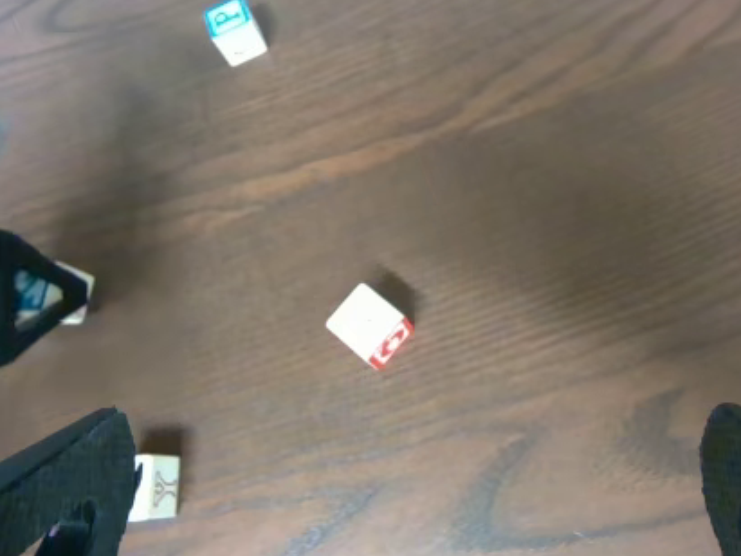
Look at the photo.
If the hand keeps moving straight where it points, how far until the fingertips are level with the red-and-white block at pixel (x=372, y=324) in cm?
Around 18.3 cm.
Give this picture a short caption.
Small blocks on a wooden surface
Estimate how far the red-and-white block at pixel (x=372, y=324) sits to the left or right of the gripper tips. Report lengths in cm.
Left 2.0 cm.
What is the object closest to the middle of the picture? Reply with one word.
Block
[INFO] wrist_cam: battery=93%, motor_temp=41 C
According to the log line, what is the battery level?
The battery level is 93%.
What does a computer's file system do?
It organises how files are stored, named and found on a storage device.
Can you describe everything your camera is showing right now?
I'm looking down at a brown wooden surface with visible grain and a few small, light-coloured blocks spread across it. One block near the middle has a red face, one at the top has a blue face with a letter on it, and another at the lower left has a dark marking. Dark parts that look like my gripper show at the left and right edges, and a black piece partly covers another block on the left.
